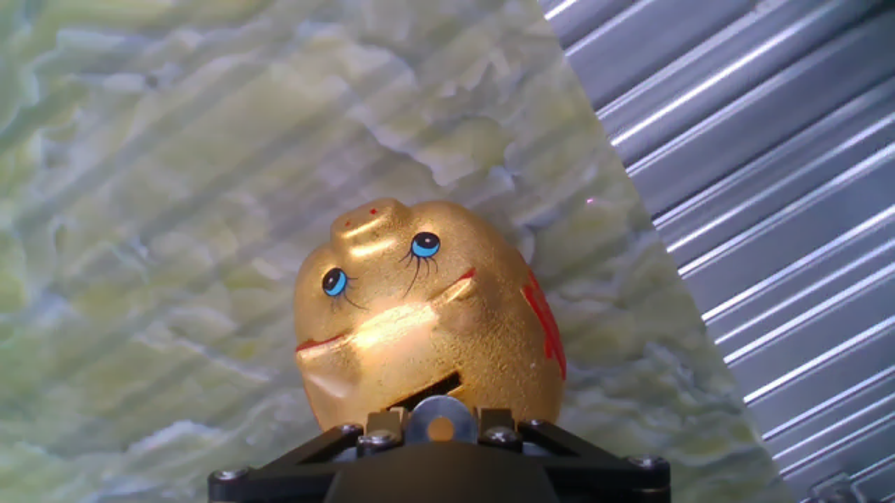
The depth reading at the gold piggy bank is 26.8 cm.
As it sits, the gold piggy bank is 11.9 cm tall.
